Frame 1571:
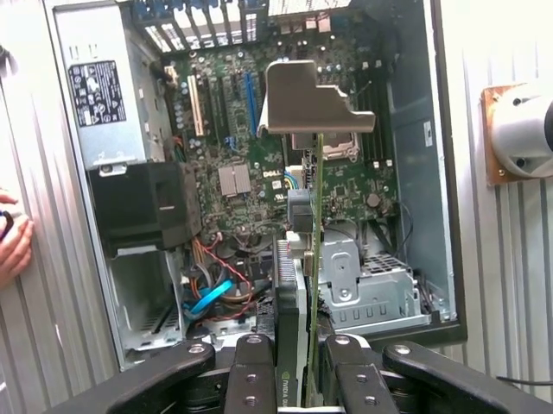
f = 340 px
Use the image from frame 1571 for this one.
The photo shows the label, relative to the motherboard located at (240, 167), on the left.
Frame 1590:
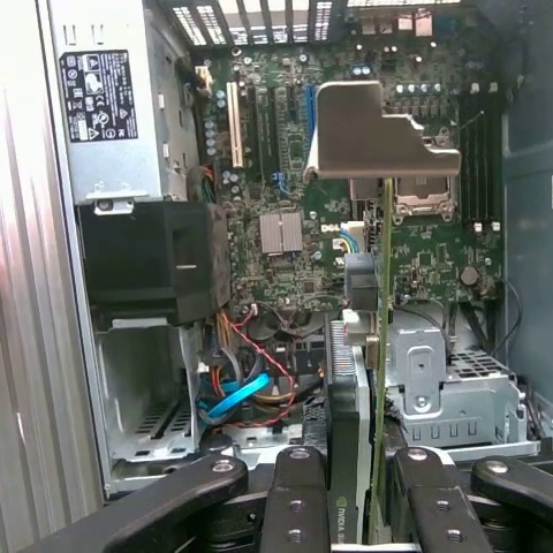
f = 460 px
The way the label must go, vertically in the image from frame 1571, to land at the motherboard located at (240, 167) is down.
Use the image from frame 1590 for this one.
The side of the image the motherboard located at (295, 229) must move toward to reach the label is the left.
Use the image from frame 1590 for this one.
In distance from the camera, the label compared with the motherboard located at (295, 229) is closer.
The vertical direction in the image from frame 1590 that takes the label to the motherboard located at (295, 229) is down.
